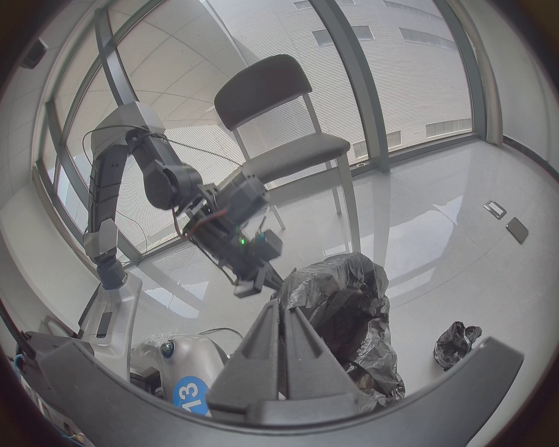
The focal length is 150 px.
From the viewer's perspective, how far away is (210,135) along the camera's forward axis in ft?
2.998

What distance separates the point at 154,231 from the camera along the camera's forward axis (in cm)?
135.5

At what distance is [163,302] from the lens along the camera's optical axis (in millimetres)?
789

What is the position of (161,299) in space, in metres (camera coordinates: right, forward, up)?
(-0.810, 0.822, -0.527)

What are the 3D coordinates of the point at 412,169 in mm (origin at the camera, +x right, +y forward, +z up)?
(929, 783, 373)

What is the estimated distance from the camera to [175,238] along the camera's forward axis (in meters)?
1.387

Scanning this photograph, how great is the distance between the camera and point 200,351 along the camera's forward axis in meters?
0.255

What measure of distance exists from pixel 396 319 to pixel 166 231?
1835mm

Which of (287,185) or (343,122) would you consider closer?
(287,185)

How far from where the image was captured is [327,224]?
763 millimetres

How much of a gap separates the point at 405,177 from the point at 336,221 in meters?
0.592

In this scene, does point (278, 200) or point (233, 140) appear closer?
point (278, 200)

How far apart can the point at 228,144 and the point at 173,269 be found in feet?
3.514

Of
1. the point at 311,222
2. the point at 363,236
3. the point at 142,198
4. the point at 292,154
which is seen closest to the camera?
the point at 292,154

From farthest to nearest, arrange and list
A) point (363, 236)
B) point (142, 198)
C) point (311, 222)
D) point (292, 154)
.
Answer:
point (142, 198) > point (311, 222) > point (363, 236) > point (292, 154)

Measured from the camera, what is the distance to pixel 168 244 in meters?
1.397

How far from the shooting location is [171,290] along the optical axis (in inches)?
33.87

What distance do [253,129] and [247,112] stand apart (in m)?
0.395

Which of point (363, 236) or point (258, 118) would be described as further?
point (258, 118)

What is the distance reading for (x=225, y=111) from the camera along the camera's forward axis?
1.751 feet

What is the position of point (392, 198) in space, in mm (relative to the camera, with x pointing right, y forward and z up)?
(627, 690, 140)

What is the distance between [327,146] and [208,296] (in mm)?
830

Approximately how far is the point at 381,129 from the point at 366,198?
1.523 feet
